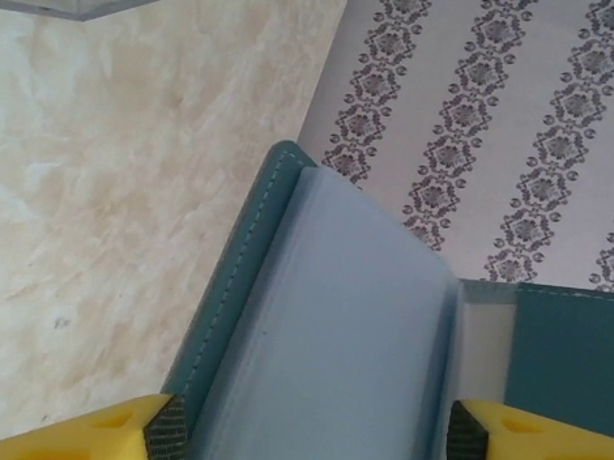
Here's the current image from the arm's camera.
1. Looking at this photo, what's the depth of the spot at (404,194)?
72.7 centimeters
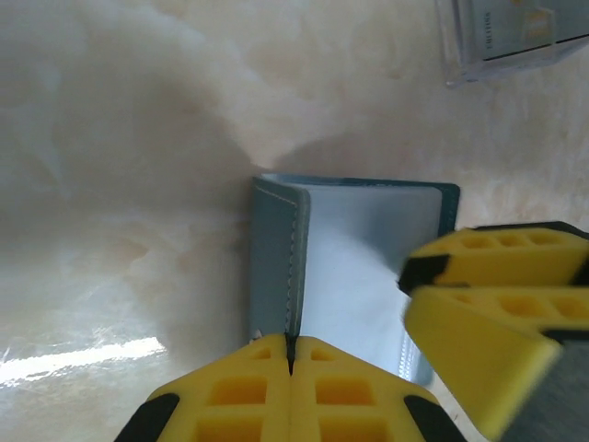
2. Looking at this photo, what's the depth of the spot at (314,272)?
14.7 centimeters
